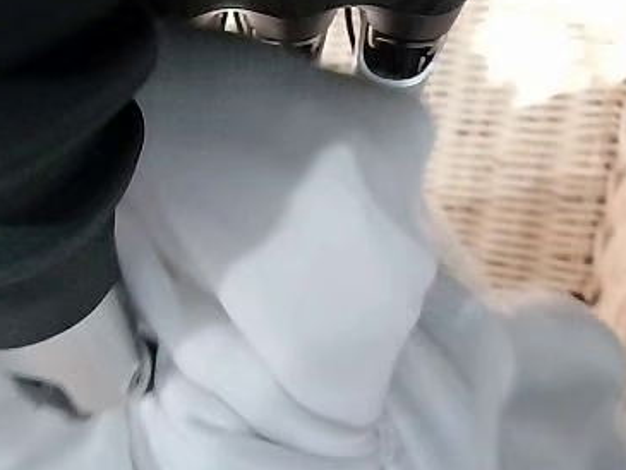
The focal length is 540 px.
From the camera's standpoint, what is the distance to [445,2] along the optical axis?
0.10m

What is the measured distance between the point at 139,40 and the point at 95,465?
94mm

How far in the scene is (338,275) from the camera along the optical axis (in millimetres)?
90

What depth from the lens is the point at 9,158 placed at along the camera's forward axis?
0.189 feet

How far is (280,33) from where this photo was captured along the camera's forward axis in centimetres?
9.8

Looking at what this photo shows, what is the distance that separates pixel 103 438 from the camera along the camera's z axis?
0.11 m

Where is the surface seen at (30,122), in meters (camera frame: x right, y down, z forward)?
(-0.031, -0.013, 0.058)

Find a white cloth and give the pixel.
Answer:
(333, 309)

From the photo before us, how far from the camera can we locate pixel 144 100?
0.282ft

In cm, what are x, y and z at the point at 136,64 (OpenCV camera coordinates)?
(-2.2, -2.1, 6.8)

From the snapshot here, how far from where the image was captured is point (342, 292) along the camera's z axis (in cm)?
9.0

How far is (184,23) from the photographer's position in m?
0.09
